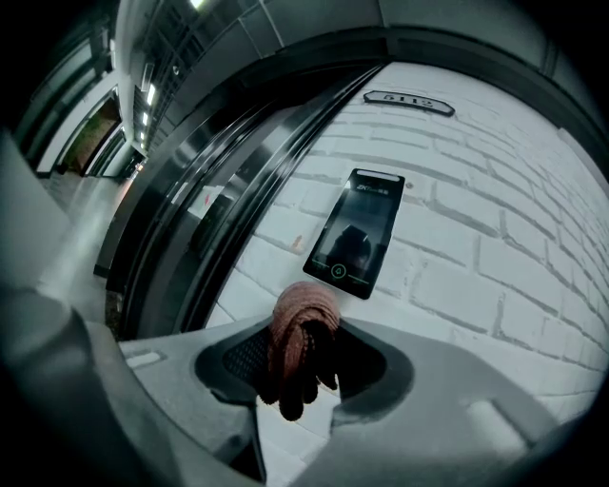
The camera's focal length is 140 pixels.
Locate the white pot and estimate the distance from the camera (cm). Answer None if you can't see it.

None

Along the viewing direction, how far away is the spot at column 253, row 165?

I'd estimate 23.7 centimeters.

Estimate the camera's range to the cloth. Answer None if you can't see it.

Its depth is about 7.5 centimeters.

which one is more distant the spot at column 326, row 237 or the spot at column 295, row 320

It would be the spot at column 326, row 237.

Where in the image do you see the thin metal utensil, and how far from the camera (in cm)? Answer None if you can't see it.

None

